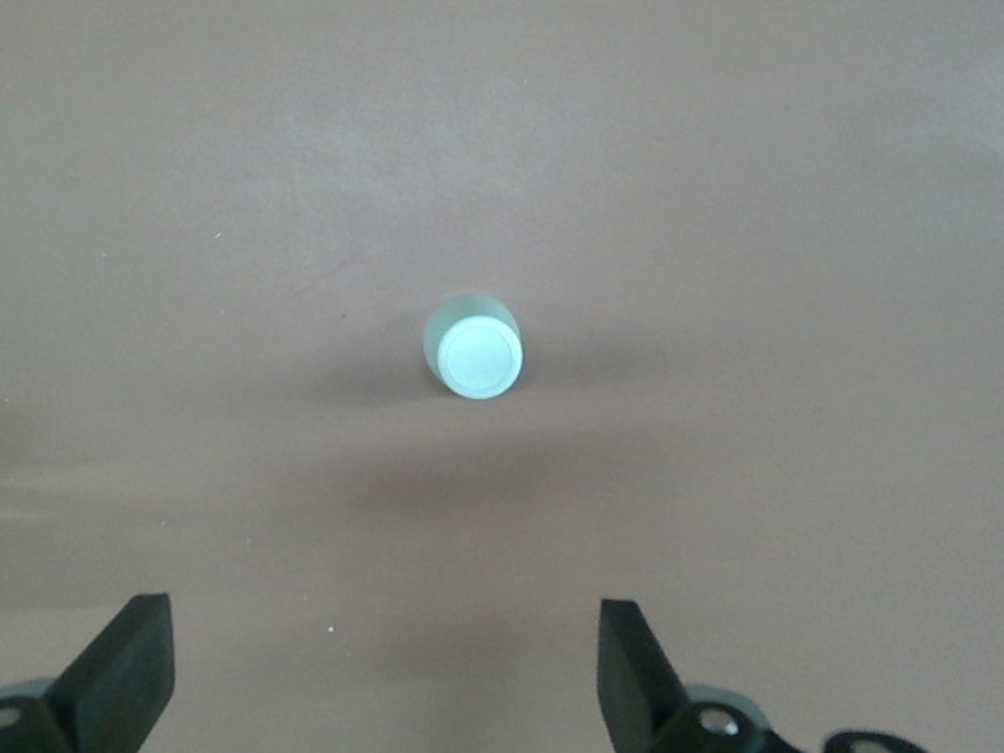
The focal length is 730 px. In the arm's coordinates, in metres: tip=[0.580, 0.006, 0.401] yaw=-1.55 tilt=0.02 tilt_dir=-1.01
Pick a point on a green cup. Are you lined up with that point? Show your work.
Green cup: at (472, 353)
Where the gripper would land: (413, 375)
Gap right in the image ≈ 0.041 m
Gap up in the image ≈ 0.025 m
Image right, in the arm's axes = (cos(yaw), sin(yaw)) = (cos(-1.55), sin(-1.55)) = (0.021, -1.000)
Image up, in the arm's axes = (-sin(yaw), cos(yaw)) = (1.000, 0.021)
Move = gap right × image right + gap up × image up = 0.041 × (0.021, -1.000) + 0.025 × (1.000, 0.021) = (0.026, -0.040) m
Goal = tip + move = (0.580, 0.006) + (0.026, -0.040) = (0.606, -0.034) m
Length of the move = √(0.026² + (-0.040)²) = 0.048 m
Lined up (within 0.02 m)? 0.048 ≥ 0.02, so no
